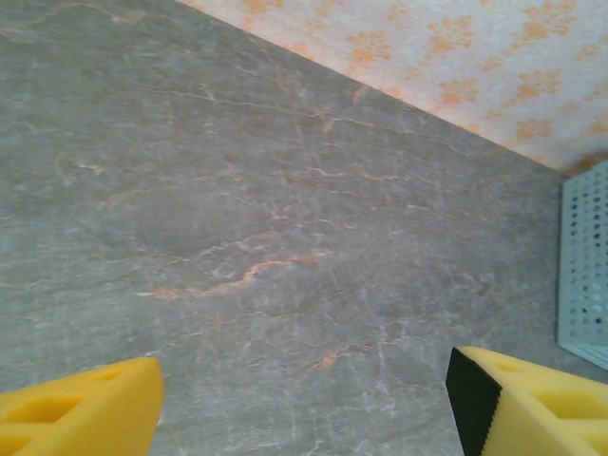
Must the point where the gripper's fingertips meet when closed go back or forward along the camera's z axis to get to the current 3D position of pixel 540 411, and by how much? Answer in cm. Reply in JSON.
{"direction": "back", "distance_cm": 3.2}

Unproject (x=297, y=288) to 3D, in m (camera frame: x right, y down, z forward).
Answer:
(-0.001, 0.059, 0.369)

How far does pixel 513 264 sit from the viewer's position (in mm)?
502

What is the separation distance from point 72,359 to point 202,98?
0.267 meters

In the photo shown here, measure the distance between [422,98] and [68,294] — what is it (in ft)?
1.551

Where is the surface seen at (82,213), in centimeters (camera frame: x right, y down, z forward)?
(-18.2, -1.3, 31.2)

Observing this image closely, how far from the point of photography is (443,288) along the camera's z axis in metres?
0.442

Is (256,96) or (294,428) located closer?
(294,428)

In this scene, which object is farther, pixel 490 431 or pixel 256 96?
pixel 256 96

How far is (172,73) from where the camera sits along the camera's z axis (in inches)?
14.96

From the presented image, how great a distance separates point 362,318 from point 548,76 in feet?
1.235

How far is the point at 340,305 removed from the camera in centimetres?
38.3

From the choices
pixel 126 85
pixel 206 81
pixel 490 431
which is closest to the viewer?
pixel 490 431

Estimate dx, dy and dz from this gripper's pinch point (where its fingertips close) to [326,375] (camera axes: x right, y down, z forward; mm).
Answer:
(25, 106, 263)

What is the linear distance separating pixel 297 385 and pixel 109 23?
396 mm

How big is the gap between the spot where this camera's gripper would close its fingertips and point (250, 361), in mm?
257

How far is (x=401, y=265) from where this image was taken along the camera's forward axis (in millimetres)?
427

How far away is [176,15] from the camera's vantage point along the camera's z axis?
1.315 feet

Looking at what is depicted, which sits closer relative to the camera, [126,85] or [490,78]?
[126,85]

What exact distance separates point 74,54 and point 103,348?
0.268 m

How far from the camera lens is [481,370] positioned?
3.05 inches

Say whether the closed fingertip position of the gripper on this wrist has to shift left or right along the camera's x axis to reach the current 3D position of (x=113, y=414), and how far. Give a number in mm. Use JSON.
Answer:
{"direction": "left", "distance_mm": 38}

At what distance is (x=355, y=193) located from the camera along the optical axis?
1.408 feet

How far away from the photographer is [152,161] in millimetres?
347

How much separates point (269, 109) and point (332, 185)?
10.9 cm

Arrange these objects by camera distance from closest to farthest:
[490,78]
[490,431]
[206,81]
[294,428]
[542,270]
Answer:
[490,431]
[294,428]
[206,81]
[490,78]
[542,270]

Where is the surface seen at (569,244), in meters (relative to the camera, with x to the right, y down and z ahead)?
(0.389, 0.023, 0.533)
